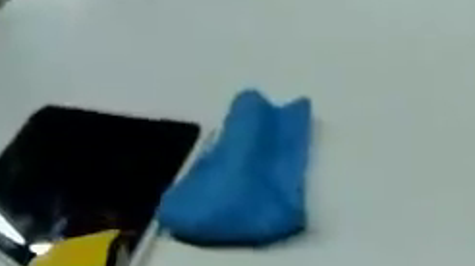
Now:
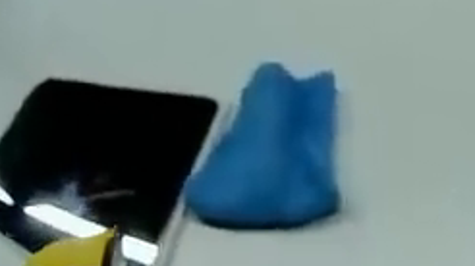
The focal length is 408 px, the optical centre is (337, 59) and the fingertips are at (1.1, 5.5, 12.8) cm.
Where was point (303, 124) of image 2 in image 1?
[277, 147]
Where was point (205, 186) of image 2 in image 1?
[178, 204]
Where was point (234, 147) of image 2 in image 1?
[209, 168]
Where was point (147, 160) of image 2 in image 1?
[130, 180]
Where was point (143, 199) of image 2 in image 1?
[122, 215]
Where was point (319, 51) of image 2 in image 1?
[303, 79]
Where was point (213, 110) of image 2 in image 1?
[195, 134]
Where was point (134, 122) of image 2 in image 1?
[121, 145]
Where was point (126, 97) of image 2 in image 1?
[118, 122]
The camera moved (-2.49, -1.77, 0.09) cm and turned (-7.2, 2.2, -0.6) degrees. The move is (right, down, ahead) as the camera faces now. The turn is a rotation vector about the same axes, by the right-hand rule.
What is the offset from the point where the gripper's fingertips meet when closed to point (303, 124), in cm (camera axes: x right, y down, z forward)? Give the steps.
Same point in image 1: (277, 147)
Lens distortion: small
Without the rotation = (277, 147) rotated by (7.2, -2.2, 0.6) degrees = (262, 94)
Shift in x = 262 - 303 = -41 px
Pixels from centre = 262 - 337 = -75 px
Depth = (focal length * move right - pixels from centre * move ahead) / shift = (408 * (-2.49) - (-75) * 0.09) / (-41) = (-1015.92 - (-6.75)) / (-41) = -1009.17 / (-41) = 24.6 cm
Right of the camera = (x - centre x) * depth / focal length = (303 - 337) * 24.6 / 408 = -2.1 cm
Down from the camera = (y - centre y) * depth / focal length = (124 - 59) * 24.6 / 408 = 3.9 cm
Offset = (right, down, depth) - fingertips = (-2.1, 3.9, 24.6) - (1.1, 5.5, 12.8) = (-3.2, -1.6, 11.8) cm
Between the fingers? no
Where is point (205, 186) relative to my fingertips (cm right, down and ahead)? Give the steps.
Same point in image 1: (178, 204)
Lens distortion: too large to triangulate
Depth by eye ~ 21.5 cm
Right of the camera ~ -7.5 cm
Down from the camera ~ 7.2 cm
Offset = (right, down, depth) - fingertips = (-7.5, 7.2, 21.5) - (1.1, 5.5, 12.8) = (-8.6, 1.7, 8.7) cm
Between the fingers? no
